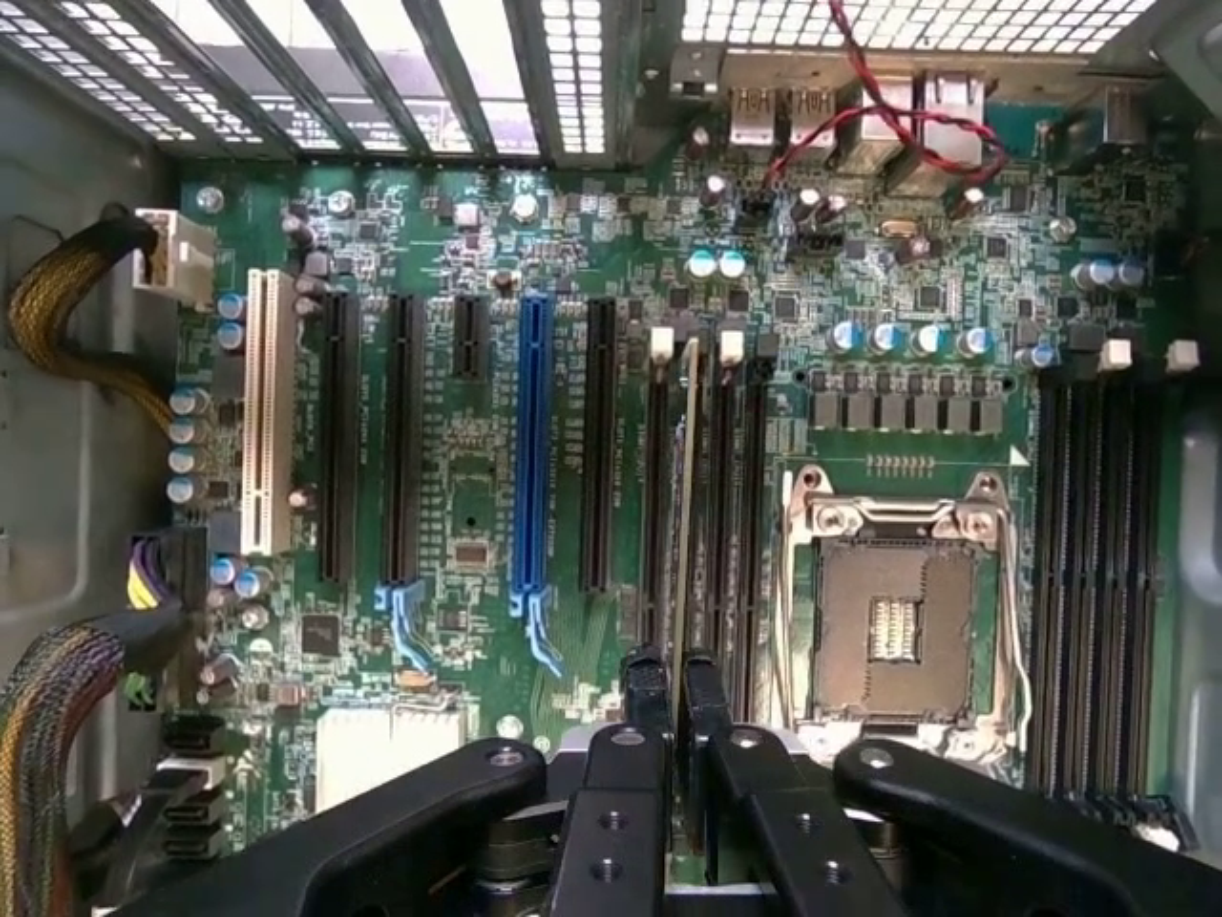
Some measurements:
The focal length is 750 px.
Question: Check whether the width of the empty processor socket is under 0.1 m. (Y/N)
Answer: Y

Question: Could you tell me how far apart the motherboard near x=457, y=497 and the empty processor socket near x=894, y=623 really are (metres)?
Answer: The 3D distance between the motherboard and the empty processor socket comes to 0.144 m.

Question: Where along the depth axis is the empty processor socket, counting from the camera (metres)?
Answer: The empty processor socket is at a depth of 0.236 m.

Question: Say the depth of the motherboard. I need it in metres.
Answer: From the viewpoint of this photo, the motherboard is 0.238 m away.

